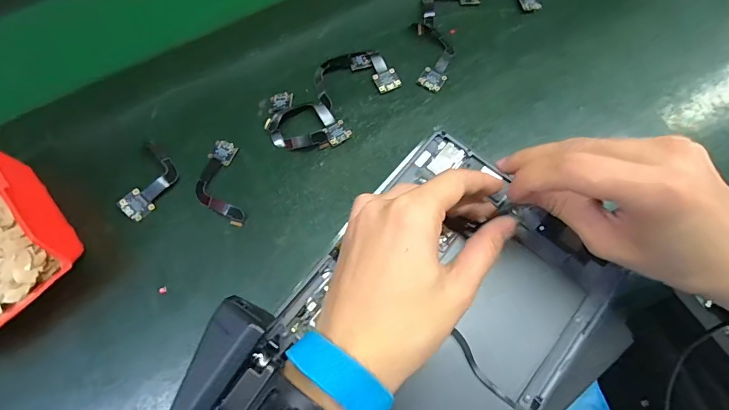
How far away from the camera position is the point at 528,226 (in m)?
0.297

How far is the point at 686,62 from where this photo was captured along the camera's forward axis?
1.201 ft

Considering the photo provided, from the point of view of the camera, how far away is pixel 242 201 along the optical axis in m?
0.328

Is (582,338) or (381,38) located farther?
(381,38)

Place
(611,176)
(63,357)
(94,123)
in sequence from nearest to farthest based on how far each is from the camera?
1. (611,176)
2. (63,357)
3. (94,123)

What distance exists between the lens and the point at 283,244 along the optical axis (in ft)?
1.039

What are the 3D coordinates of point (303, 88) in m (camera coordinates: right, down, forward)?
(-0.055, -0.106, 0.365)

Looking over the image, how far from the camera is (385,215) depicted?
8.19 inches

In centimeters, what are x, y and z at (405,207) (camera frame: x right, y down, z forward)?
(2.1, 0.1, 20.2)

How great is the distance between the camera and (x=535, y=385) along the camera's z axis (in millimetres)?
260

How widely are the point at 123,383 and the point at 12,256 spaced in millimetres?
126

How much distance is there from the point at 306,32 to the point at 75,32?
4.147ft

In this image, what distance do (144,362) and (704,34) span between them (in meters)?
0.551

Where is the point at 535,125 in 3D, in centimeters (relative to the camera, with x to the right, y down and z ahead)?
(14.9, -6.9, 35.2)

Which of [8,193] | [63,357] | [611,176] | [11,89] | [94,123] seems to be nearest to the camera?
[611,176]

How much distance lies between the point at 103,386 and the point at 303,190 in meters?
0.201

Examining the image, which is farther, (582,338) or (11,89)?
(11,89)

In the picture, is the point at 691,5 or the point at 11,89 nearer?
the point at 691,5

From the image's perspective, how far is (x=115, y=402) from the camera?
283 mm

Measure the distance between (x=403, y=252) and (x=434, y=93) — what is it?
0.677 ft

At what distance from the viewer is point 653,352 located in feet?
2.057

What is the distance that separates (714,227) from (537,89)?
0.209 m

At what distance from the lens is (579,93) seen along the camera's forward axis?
0.362m
